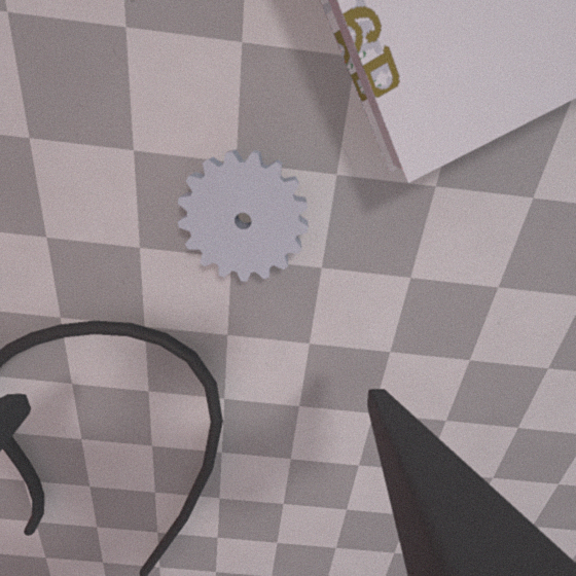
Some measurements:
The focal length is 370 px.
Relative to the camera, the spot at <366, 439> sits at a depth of 0.180 m.
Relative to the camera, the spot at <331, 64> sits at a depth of 0.113 m.
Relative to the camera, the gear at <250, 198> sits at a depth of 0.122 m.
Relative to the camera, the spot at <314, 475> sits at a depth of 0.191 m.
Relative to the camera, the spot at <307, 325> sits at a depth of 0.153 m.
